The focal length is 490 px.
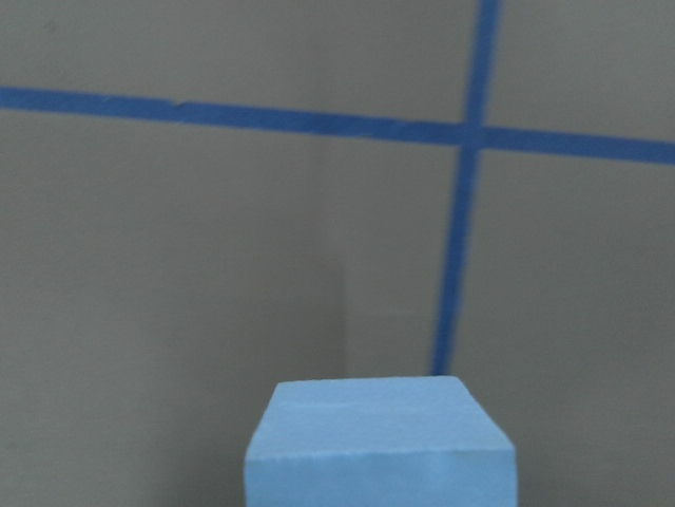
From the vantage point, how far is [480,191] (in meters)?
0.22

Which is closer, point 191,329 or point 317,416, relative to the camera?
point 317,416

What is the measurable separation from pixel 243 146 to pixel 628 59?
0.17m

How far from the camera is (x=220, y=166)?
221 millimetres

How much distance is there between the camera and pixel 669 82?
0.21 metres

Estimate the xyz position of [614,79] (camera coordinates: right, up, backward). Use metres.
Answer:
(0.122, 0.077, -0.215)

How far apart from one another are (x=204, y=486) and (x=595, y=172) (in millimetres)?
231

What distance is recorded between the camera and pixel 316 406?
0.476 ft

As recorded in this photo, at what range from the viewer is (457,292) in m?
0.22

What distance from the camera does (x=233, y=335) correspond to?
226 mm

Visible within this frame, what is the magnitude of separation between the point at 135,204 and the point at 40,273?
2.17 inches

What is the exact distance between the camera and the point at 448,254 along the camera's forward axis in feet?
0.73

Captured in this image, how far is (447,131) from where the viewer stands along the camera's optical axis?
0.22 m

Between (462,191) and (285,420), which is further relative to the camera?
(462,191)

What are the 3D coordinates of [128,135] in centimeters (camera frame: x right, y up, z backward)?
(-9.4, 5.4, -22.1)

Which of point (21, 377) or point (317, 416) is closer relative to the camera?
point (317, 416)

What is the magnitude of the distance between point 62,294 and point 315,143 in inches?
5.36

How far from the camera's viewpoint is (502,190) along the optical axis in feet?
0.72

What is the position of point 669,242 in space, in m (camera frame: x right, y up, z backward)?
(0.149, 0.006, -0.218)

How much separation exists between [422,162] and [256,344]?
11.2 centimetres

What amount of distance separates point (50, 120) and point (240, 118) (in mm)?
87
